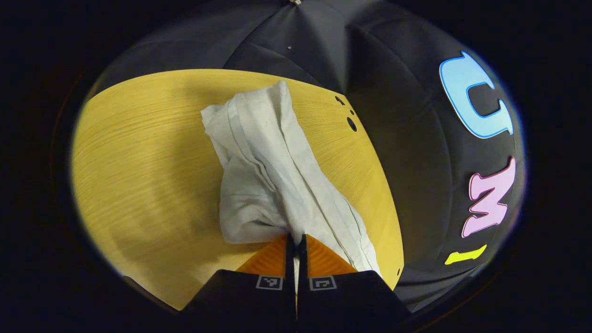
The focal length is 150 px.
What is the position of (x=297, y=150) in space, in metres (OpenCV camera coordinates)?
(0.001, -0.022, 0.179)

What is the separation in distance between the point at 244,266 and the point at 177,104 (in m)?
0.169

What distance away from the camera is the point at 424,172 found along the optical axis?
36.9 cm

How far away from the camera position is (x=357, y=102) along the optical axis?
18.60 inches

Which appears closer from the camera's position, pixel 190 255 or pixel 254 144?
pixel 190 255

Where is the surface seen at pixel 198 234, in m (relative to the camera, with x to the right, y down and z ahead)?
(-0.076, 0.059, 0.088)

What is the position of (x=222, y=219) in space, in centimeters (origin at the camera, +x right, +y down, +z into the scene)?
(-5.9, 4.8, 10.5)

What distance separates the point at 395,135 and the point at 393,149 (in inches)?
2.35

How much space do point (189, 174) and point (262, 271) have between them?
0.323 feet

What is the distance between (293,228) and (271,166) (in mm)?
68

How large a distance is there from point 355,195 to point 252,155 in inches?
8.86

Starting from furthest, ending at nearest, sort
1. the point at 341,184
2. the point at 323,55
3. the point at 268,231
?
the point at 323,55, the point at 341,184, the point at 268,231

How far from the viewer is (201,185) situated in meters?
0.106

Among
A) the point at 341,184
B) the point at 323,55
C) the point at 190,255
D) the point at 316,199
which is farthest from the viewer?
the point at 323,55

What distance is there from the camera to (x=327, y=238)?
0.542ft

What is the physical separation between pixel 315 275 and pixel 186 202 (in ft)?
0.357

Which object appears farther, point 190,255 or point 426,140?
point 426,140

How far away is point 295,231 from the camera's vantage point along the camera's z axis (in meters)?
0.128

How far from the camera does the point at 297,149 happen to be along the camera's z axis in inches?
7.06

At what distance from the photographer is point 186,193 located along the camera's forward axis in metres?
0.095

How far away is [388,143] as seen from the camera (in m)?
0.449

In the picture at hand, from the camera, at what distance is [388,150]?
0.460 m

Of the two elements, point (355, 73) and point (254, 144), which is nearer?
point (254, 144)
